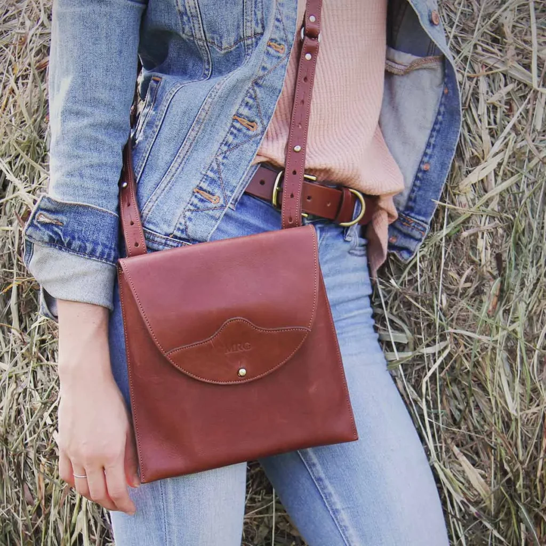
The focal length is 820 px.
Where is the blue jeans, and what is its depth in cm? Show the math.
Pixel: (320, 475)
Endpoints: (238, 543), (363, 240)
Span in pixels = sqrt((363 - 238)**2 + (543 - 240)**2) = 328 px
Physical span ~ 38.8 cm
Depth = focal length * physical span / span in pixels = 820 * 38.8 / 328 = 97.0 cm
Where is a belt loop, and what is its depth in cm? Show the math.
Pixel: (345, 205)
Endpoints: (338, 223), (348, 188)
Span in pixels = sqrt((348 - 338)**2 + (223 - 188)**2) = 36 px
Physical span ~ 4.3 cm
Depth = focal length * physical span / span in pixels = 820 * 4.3 / 36 = 97.9 cm
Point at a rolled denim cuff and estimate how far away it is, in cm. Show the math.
Pixel: (71, 253)
Endpoints: (60, 200), (83, 302)
Span in pixels = sqrt((83 - 60)**2 + (302 - 200)**2) = 105 px
Physical span ~ 11.3 cm
Depth = focal length * physical span / span in pixels = 820 * 11.3 / 105 = 88.2 cm
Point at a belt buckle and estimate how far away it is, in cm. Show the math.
Pixel: (277, 189)
Endpoints: (271, 197), (312, 175)
Span in pixels = sqrt((312 - 271)**2 + (197 - 175)**2) = 47 px
Physical span ~ 5.4 cm
Depth = focal length * physical span / span in pixels = 820 * 5.4 / 47 = 94.2 cm
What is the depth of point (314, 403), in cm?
91.7
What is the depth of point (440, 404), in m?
1.147
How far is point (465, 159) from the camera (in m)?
1.141
